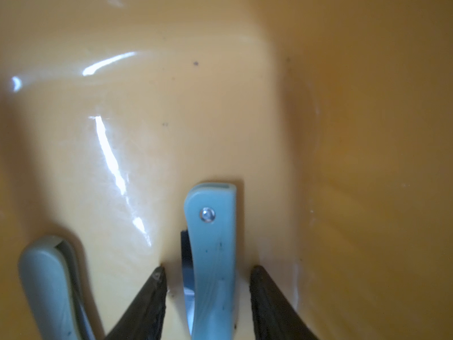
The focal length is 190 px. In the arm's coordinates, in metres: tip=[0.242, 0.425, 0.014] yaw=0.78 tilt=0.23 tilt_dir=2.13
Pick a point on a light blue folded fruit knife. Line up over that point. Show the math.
Light blue folded fruit knife: at (212, 251)
Going straight down, the gripper lands at: (205, 279)
Offset right in the picture ≈ 0.003 m
Offset up in the picture ≈ 0.021 m
Picture right, in the arm's axes = (cos(yaw), sin(yaw)) = (cos(0.78), sin(0.78)) = (0.711, 0.703)
Picture up, in the arm's axes = (-sin(yaw), cos(yaw)) = (-0.703, 0.711)
Move = offset right × picture right + offset up × picture up = 0.003 × (0.711, 0.703) + 0.021 × (-0.703, 0.711) = (-0.013, 0.017) m
Goal = tip + move = (0.242, 0.425) + (-0.013, 0.017) = (0.229, 0.442) m
Distance to move = √((-0.013)² + 0.017²) = 0.021 m
Already lined up (within 0.02 m)? 0.021 ≥ 0.02, so no
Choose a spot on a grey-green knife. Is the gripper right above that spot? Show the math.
Grey-green knife: at (45, 290)
Going straight down, the gripper lands at: (205, 279)
Offset right in the picture ≈ -0.074 m
Offset up in the picture ≈ 0.000 m
Picture right, in the arm's axes = (cos(yaw), sin(yaw)) = (cos(0.78), sin(0.78)) = (0.711, 0.703)
Picture up, in the arm's axes = (-sin(yaw), cos(yaw)) = (-0.703, 0.711)
Move = offset right × picture right + offset up × picture up = -0.074 × (0.711, 0.703) + 0.000 × (-0.703, 0.711) = (-0.053, -0.052) m
Goal = tip + move = (0.242, 0.425) + (-0.053, -0.052) = (0.189, 0.373) m
Distance to move = √((-0.053)² + (-0.052)²) = 0.074 m
Lined up (within 0.02 m)? 0.074 ≥ 0.02, so no
